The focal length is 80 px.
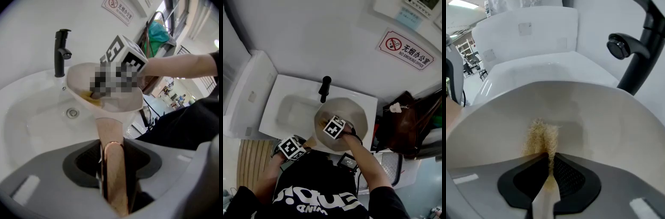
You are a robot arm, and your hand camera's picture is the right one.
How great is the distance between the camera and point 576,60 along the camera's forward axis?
0.302 m

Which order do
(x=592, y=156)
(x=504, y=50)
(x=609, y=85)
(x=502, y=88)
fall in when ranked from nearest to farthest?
(x=592, y=156), (x=609, y=85), (x=502, y=88), (x=504, y=50)

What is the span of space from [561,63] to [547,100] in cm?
24.8

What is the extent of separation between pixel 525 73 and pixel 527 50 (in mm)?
155

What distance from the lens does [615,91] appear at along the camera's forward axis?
9.2 centimetres

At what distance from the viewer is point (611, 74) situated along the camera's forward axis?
244 mm

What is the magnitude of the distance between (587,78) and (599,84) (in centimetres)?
14.5

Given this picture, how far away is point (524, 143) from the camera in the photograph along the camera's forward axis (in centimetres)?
11.8

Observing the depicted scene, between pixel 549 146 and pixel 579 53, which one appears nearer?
pixel 549 146

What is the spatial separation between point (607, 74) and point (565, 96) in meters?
0.223

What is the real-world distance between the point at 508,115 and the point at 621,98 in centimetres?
15.0

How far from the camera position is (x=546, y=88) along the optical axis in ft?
0.321

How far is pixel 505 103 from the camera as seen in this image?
0.284 ft

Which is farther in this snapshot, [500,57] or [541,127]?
[500,57]

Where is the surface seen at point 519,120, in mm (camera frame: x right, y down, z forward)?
(-48, 14, 101)

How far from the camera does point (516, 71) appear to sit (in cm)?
27.7

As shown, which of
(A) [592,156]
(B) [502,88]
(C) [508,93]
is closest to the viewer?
(C) [508,93]

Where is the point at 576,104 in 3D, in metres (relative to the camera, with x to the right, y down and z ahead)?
(0.029, -0.007, 0.108)

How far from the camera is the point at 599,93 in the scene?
9.9 cm

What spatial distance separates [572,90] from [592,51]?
329 millimetres

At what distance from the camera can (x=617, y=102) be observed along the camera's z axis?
9.5 centimetres

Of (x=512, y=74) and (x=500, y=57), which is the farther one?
(x=500, y=57)

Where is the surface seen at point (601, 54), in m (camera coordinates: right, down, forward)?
(0.177, -0.214, 0.259)
